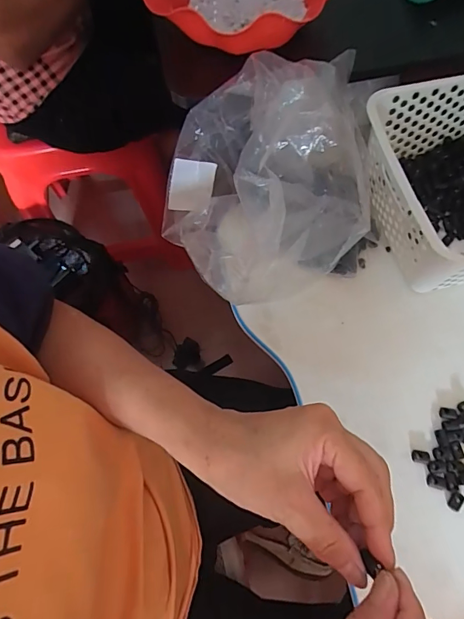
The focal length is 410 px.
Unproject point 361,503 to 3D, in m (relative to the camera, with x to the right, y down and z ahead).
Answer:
(0.073, 0.106, 0.231)

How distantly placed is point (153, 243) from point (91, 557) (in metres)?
0.823

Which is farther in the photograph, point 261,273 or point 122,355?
point 261,273

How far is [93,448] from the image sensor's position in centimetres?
30.3

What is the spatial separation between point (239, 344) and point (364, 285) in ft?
2.581

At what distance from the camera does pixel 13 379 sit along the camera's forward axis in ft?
0.832

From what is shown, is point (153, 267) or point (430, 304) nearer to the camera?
point (430, 304)

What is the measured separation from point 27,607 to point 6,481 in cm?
6.3

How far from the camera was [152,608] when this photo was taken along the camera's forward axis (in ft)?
1.217

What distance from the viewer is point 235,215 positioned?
0.490 m

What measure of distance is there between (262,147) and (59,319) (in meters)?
0.224

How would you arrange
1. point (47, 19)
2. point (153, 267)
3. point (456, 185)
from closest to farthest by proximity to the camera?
point (456, 185) < point (47, 19) < point (153, 267)

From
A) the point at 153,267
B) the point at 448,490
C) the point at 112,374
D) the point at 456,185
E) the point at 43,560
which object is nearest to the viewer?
the point at 43,560

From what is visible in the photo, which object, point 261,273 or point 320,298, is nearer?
point 261,273

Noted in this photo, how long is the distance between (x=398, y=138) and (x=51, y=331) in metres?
0.432

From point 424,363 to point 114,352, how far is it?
30.3cm

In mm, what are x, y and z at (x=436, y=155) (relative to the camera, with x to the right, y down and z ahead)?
(262, -197, 488)

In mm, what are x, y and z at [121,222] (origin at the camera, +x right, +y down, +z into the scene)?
(-357, -292, 1363)

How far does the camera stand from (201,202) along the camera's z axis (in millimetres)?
477

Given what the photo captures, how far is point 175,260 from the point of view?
1.080 m

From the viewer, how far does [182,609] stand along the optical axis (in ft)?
1.385

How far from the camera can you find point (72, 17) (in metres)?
0.557

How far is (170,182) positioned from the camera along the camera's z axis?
0.464m
